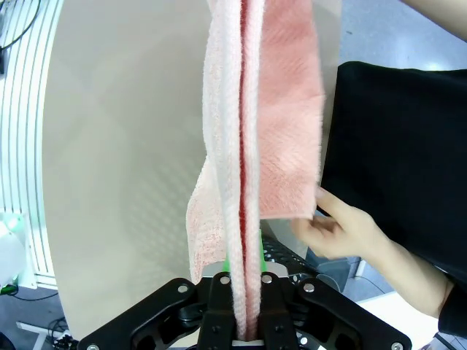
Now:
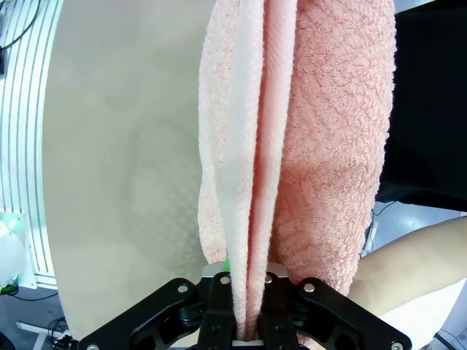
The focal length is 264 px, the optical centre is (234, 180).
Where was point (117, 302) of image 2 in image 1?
[117, 302]
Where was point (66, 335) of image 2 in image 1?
[66, 335]
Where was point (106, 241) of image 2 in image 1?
[106, 242]
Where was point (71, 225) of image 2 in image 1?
[71, 226]
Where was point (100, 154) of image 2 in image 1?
[100, 155]
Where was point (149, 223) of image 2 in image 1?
[149, 223]
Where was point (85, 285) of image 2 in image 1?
[85, 285]
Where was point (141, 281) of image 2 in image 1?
[141, 281]
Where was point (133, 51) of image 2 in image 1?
[133, 51]
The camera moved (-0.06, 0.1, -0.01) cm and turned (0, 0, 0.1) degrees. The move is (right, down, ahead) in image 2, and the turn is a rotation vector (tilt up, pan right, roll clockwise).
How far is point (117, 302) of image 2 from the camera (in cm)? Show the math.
Match in image 1: (117, 302)
Lens distortion: too large to triangulate
Depth ~ 52.5 cm
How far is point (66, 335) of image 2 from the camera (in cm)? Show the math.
Match in image 1: (66, 335)
Lens distortion: too large to triangulate
Depth ~ 137.0 cm
